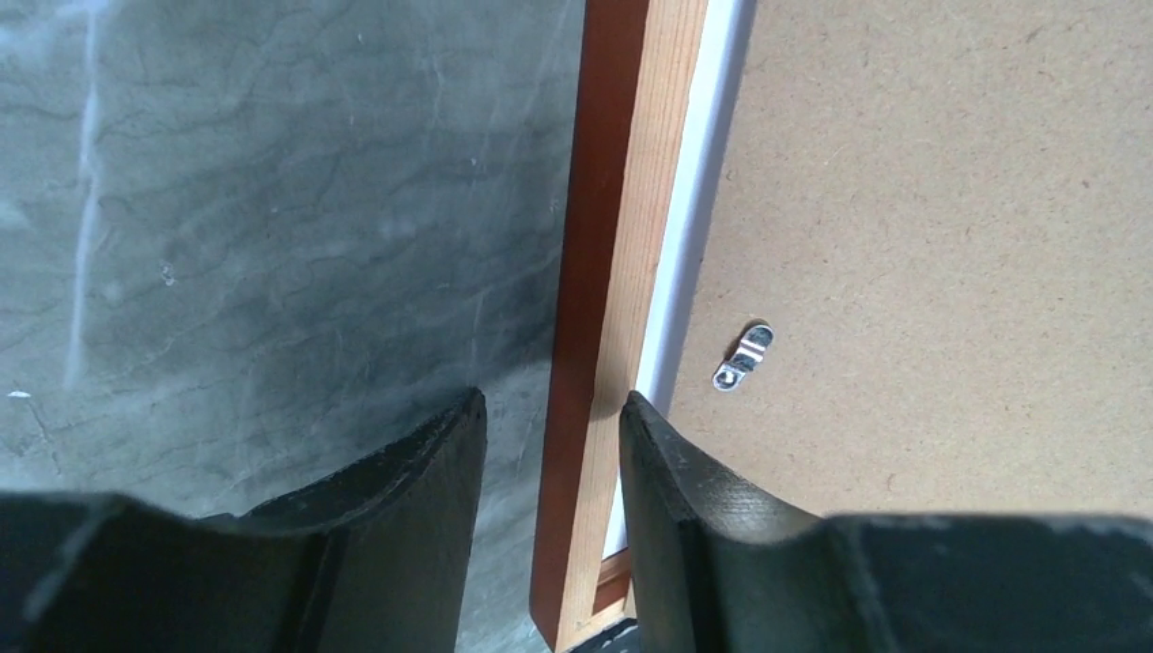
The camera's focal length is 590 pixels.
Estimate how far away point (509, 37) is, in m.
0.110
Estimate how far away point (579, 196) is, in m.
0.133
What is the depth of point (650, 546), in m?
0.082
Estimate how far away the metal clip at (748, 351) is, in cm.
18.7
